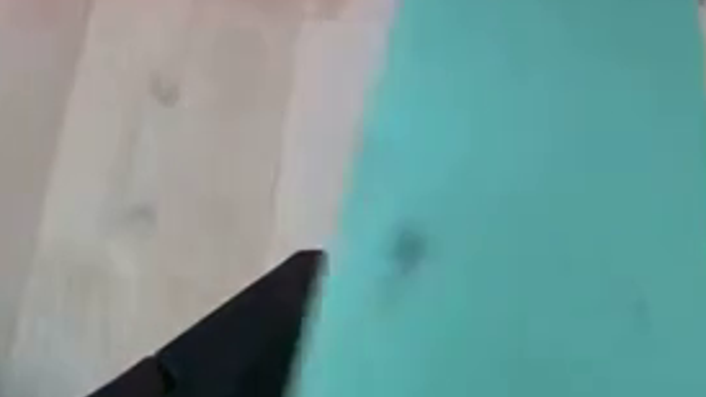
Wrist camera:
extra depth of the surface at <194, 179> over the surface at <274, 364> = 24.6 centimeters
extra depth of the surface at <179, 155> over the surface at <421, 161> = 27.0 centimeters
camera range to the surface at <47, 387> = 31.8 centimeters
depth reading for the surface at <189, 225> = 32.3 centimeters
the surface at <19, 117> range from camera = 35.3 centimeters
